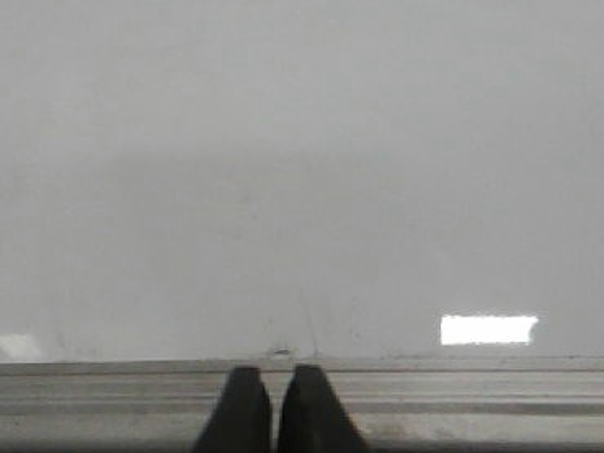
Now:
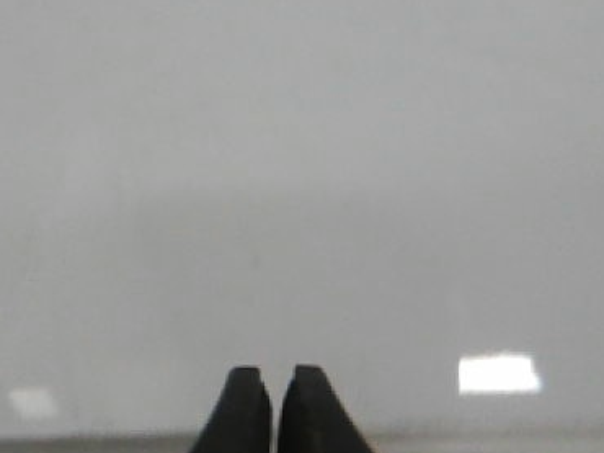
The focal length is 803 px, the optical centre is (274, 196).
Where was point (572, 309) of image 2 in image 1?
[570, 252]
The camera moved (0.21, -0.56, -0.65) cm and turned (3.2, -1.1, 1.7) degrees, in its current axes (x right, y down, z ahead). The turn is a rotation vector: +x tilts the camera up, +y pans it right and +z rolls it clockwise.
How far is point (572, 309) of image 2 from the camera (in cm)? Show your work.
Same point in image 1: (570, 252)
Lens distortion: small
Without the rotation = (570, 252) rotated by (-3.2, 1.1, -1.7) degrees = (591, 289)
Parallax in y = 289 - 309 = -20 px
Pixels from centre = 289 - 196 = 93 px
Depth = (focal length * move down - pixels from centre * move ahead) / parallax = (803 * (-0.56) - 93 * (-0.65)) / (-20) = (-449.68 - (-60.45)) / (-20) = -389.23 / (-20) = 19.5 cm
